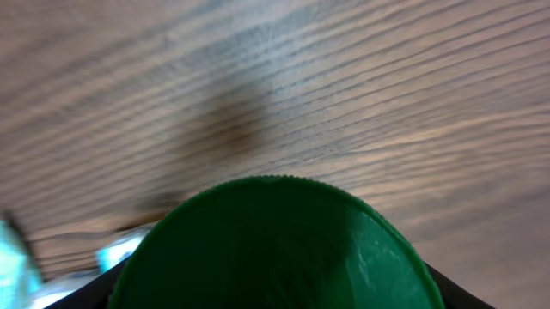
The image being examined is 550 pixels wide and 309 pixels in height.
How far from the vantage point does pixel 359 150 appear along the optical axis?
0.665 ft

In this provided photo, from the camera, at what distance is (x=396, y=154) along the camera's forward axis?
0.678ft

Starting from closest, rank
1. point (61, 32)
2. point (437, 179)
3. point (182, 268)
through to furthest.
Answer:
point (182, 268) → point (61, 32) → point (437, 179)

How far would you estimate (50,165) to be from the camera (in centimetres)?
18.1

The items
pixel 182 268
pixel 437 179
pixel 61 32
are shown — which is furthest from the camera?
pixel 437 179

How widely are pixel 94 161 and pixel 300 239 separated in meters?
0.17

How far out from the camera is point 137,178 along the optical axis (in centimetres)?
18.9

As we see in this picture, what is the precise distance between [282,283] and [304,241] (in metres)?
0.01

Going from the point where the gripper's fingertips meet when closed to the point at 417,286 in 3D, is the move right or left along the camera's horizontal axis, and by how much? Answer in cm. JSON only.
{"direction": "right", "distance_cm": 3.4}

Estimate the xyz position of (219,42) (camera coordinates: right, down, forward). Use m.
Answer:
(-0.036, -0.072, 0.178)

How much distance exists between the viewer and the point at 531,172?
0.731 ft

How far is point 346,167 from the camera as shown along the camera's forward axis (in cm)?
20.4

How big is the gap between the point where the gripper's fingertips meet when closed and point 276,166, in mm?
106

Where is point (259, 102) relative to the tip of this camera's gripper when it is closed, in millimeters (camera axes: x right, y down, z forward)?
(-10, -69, 93)

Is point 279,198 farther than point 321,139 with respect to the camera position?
No

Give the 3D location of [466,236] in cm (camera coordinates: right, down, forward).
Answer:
(15.7, 6.7, 22.8)

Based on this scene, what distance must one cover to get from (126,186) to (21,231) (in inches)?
3.02

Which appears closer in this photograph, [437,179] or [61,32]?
[61,32]

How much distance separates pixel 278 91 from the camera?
7.40 inches

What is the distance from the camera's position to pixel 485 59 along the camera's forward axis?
0.656ft

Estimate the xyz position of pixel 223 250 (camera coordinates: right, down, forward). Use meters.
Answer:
(-0.012, 0.022, 0.063)

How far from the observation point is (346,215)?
0.07 meters

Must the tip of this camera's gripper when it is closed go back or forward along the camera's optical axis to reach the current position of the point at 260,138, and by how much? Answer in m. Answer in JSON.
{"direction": "forward", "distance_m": 0.098}

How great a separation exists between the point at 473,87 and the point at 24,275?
1.093 feet

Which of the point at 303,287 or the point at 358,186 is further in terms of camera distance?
the point at 358,186

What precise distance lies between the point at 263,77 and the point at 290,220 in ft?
0.45

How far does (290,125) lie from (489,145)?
0.16 m
